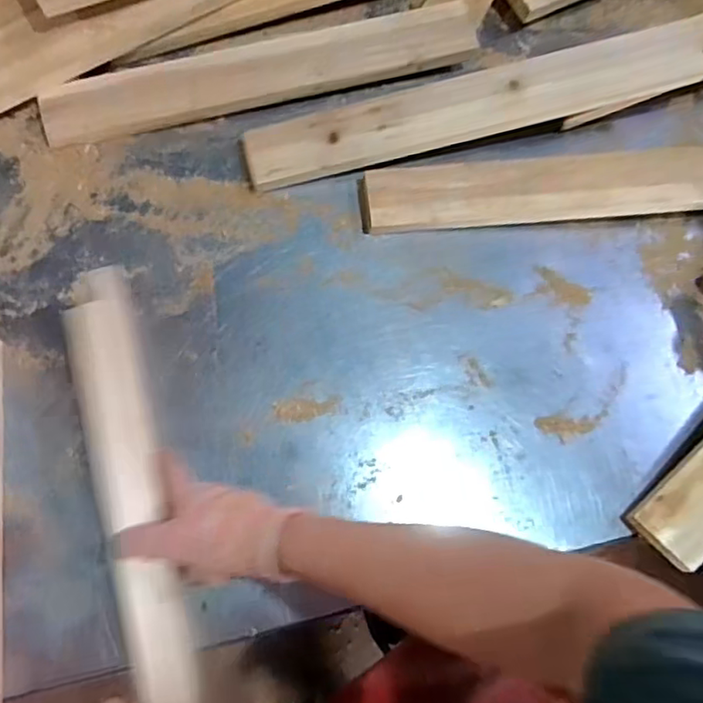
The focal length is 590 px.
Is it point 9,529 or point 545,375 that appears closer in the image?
point 9,529

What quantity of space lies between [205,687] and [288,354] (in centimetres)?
93.8

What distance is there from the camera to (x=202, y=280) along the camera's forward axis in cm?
62.5

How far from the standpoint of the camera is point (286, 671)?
1184 millimetres

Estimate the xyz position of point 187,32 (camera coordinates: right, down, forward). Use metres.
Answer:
(-0.196, -0.371, 0.695)

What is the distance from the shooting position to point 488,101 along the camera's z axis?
70.8cm

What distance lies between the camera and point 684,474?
630 mm

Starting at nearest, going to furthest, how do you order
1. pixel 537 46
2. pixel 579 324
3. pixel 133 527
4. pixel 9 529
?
pixel 133 527
pixel 9 529
pixel 579 324
pixel 537 46

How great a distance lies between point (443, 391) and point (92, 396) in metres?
0.353

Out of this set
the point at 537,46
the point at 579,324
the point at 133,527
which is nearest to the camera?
the point at 133,527

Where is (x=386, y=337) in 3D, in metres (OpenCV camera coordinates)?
(0.033, -0.013, 0.646)

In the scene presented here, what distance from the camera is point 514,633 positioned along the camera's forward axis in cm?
34.4

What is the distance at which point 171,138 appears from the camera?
66.9 centimetres

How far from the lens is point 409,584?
1.250 feet

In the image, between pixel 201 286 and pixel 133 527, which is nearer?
pixel 133 527

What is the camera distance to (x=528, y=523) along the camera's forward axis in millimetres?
609

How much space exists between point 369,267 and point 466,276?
10.8cm

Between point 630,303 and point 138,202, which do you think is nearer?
point 138,202

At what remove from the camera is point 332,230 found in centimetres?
66.5

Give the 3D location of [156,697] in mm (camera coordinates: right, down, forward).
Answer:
(-158, 279, 442)

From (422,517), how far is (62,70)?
62.8 cm

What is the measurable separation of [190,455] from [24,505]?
0.168 meters

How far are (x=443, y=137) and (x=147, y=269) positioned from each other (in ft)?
1.183
